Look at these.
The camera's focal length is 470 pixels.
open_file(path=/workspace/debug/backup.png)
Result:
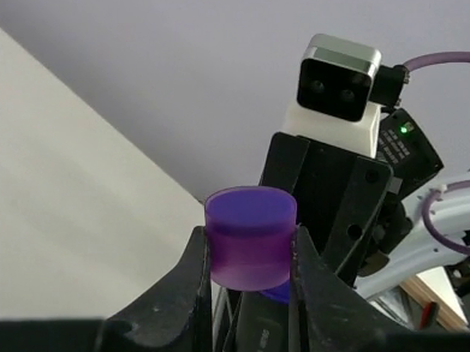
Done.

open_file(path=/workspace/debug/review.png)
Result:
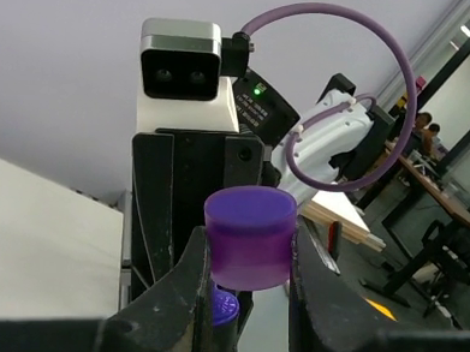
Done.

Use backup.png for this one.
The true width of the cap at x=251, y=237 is 0.9 in.
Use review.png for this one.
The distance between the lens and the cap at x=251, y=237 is 4.9 in.
